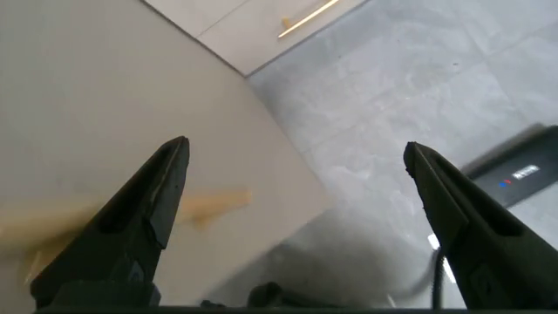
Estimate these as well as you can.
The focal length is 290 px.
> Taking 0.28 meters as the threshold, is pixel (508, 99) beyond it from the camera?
yes
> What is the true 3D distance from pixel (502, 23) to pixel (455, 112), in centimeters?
I'd say 22 centimeters.
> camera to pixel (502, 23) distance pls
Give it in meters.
It's 0.64 meters away.
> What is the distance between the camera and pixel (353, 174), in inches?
I'd estimate 29 inches.
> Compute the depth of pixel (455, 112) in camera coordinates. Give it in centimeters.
About 66 centimeters from the camera.
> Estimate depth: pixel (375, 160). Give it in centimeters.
It's roughly 72 centimeters from the lens.
